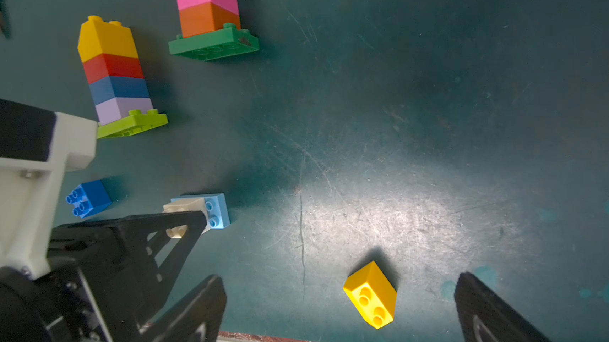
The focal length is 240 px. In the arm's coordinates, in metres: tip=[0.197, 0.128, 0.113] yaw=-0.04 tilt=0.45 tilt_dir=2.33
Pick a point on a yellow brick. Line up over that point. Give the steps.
Yellow brick: at (368, 288)
Spot straight below the gripper: (378, 201)
Gap right in the image ≈ -0.002 m
Gap up in the image ≈ -0.055 m
Image right, in the arm's axes = (cos(yaw), sin(yaw)) = (cos(-0.04), sin(-0.04)) = (0.999, -0.040)
Image up, in the arm's axes = (-sin(yaw), cos(yaw)) = (0.040, 0.999)
Move = gap right × image right + gap up × image up = -0.002 × (0.999, -0.040) + (-0.055) × (0.040, 0.999) = (-0.004, -0.055) m
New position = tip + move = (0.197, 0.128) + (-0.004, -0.055) = (0.193, 0.073) m
Distance to move = √((-0.004)² + (-0.055)²) = 0.055 m
Lined up before moving (within 0.02 m)? 0.055 ≥ 0.02, so no
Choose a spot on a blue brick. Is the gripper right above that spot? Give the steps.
Blue brick: at (89, 198)
Spot straight below the gripper: (378, 201)
Gap right in the image ≈ -0.337 m
Gap up in the image ≈ -0.031 m
Image right, in the arm's axes = (cos(yaw), sin(yaw)) = (cos(-0.04), sin(-0.04)) = (0.999, -0.040)
Image up, in the arm's axes = (-sin(yaw), cos(yaw)) = (0.040, 0.999)
Move = gap right × image right + gap up × image up = -0.337 × (0.999, -0.040) + (-0.031) × (0.040, 0.999) = (-0.338, -0.017) m
New position = tip + move = (0.197, 0.128) + (-0.338, -0.017) = (-0.141, 0.111) m
Distance to move = √((-0.338)² + (-0.017)²) = 0.338 m
Lined up (within 0.02 m)? 0.338 ≥ 0.02, so no
